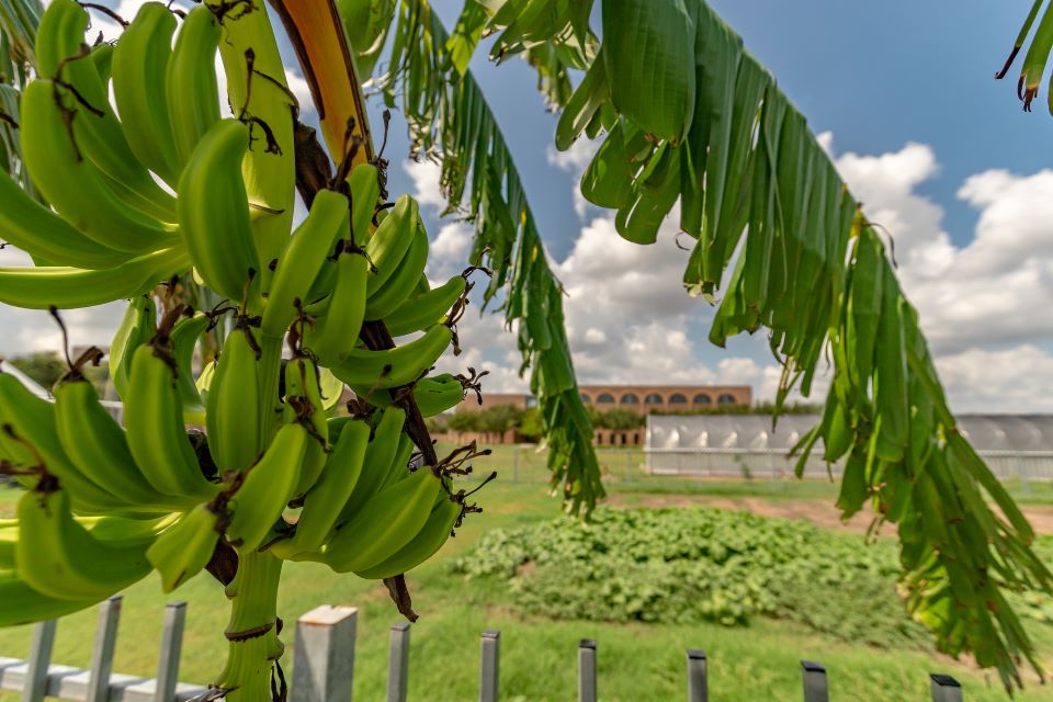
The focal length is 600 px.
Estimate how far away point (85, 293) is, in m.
0.546
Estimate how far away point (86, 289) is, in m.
0.543
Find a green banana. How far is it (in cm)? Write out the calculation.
Location: (221, 212)
Edges: (212, 126), (227, 297)
Size in the image = √((227 - 212)² + (297 - 126)²) = 172 px
Actual size ≈ 14.0 cm
Depth = focal length · actual size / size in the image = 600 · 14.0 / 172 = 48.8 cm
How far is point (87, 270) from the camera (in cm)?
54.7
